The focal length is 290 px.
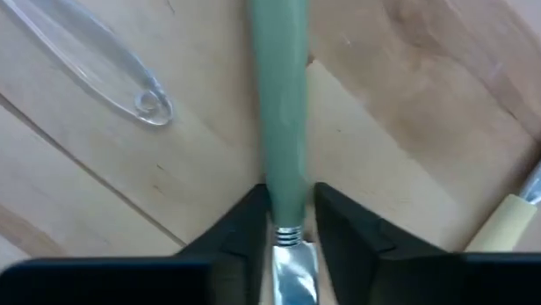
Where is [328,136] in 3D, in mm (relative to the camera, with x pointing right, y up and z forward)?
(17, 5, 87)

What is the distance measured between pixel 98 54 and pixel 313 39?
5.8cm

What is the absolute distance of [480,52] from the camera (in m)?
0.08

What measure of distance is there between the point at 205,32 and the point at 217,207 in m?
0.05

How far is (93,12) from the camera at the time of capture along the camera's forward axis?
0.239 ft

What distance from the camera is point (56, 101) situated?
3.06 inches

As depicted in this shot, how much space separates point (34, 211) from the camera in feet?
0.28

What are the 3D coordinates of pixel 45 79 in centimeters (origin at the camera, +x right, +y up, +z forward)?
(-6.1, 2.0, 7.6)

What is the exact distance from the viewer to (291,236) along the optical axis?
8.9 cm

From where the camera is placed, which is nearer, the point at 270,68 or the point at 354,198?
the point at 270,68

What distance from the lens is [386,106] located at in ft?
0.28

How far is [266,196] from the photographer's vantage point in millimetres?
91

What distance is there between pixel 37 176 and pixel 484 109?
13.7 cm

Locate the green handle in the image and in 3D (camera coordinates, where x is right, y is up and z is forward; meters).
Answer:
(281, 98), at (0.003, 0.014, 0.074)

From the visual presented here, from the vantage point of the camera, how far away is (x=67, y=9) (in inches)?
2.84

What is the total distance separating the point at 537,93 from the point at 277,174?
8.5 cm
